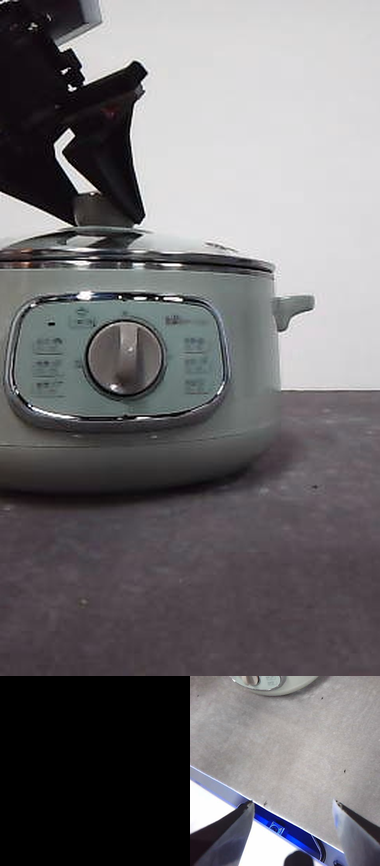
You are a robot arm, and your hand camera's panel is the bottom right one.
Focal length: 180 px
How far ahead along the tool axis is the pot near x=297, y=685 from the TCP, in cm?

approximately 27.5cm

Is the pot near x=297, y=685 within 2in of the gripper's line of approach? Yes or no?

no

